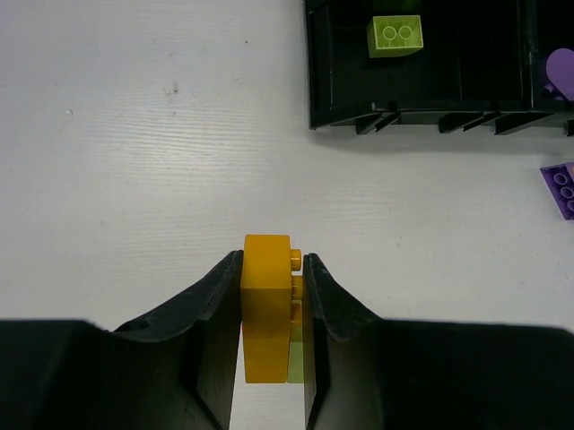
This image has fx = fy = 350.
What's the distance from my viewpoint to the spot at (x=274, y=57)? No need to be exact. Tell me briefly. 34 centimeters.
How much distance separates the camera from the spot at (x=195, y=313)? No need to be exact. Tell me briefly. Roughly 8 centimeters.
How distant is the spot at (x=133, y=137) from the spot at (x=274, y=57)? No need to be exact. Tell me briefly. roughly 16 centimeters
